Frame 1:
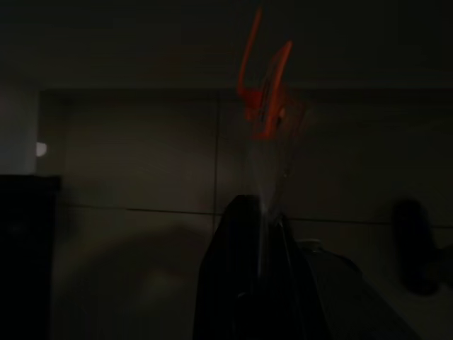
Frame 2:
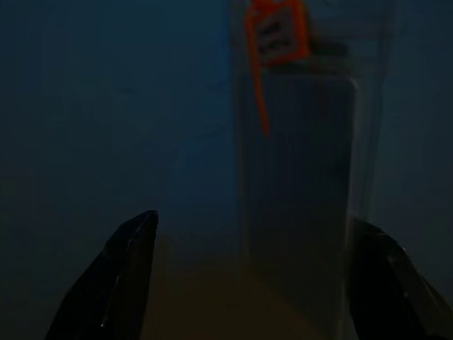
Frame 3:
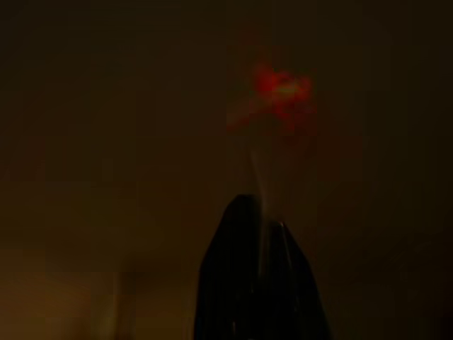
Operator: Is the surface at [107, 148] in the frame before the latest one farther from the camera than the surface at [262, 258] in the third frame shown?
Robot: yep
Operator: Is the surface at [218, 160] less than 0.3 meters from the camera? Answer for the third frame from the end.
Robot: nope
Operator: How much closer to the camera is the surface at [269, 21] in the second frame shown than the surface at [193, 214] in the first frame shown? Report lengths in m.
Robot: 0.583 meters
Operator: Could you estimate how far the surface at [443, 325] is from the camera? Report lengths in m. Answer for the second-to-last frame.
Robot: 0.063 meters
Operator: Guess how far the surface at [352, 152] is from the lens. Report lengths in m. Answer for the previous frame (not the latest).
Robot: 0.096 meters
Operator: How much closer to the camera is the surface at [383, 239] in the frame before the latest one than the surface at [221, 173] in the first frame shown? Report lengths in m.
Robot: 0.582 meters
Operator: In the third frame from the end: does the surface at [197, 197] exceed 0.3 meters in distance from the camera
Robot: yep
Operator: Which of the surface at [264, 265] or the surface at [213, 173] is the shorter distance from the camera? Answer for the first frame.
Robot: the surface at [264, 265]
